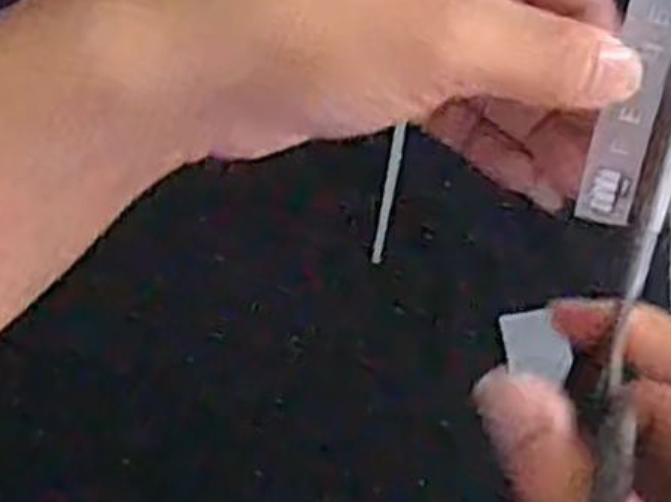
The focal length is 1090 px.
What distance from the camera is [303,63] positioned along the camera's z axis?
0.231 metres

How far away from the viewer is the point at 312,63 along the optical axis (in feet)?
0.759

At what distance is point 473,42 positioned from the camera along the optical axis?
0.238m

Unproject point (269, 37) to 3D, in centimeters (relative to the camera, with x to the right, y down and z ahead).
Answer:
(-1.4, -4.5, 22.4)

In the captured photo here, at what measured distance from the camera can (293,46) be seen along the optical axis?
227mm

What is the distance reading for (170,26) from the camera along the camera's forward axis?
22.6 centimetres

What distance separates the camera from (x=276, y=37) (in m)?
0.225

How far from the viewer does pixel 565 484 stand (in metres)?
0.276

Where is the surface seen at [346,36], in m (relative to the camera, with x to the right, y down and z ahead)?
(0.002, -0.046, 0.227)

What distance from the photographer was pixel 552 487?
27.7cm

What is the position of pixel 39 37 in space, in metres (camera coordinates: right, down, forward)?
(-0.065, -0.047, 0.238)

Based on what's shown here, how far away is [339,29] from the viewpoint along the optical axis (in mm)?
226
